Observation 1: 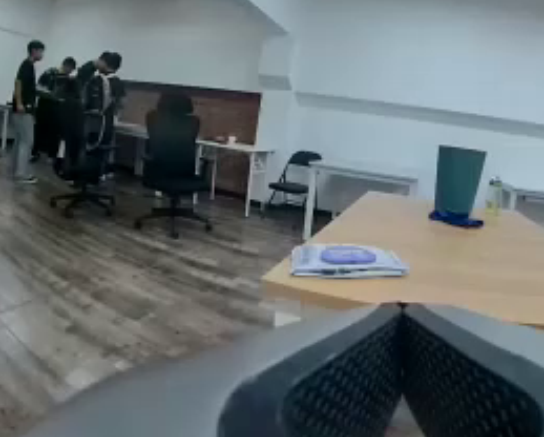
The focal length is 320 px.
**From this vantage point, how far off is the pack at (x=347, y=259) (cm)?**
approximately 60 cm

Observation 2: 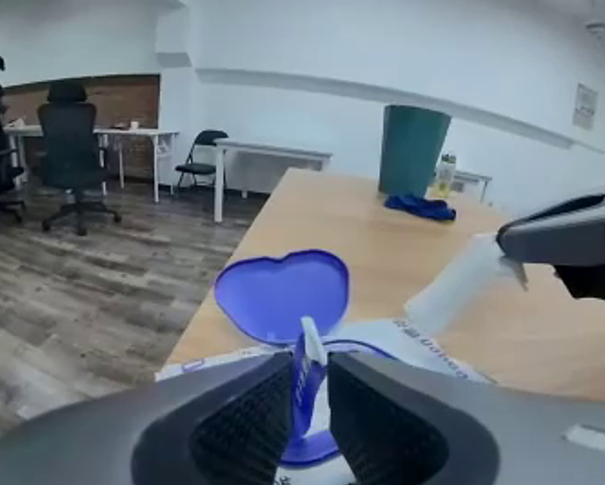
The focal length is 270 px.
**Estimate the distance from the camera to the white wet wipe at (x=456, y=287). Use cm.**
approximately 20 cm

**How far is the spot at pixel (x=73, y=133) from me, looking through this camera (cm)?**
approximately 184 cm

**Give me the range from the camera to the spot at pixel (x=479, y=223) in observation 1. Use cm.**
approximately 98 cm

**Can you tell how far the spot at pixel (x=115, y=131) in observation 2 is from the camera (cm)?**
approximately 256 cm

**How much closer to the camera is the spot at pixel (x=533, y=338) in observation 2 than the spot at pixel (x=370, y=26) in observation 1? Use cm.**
286 cm

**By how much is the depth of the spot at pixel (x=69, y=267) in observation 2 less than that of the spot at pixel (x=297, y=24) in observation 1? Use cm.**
200 cm

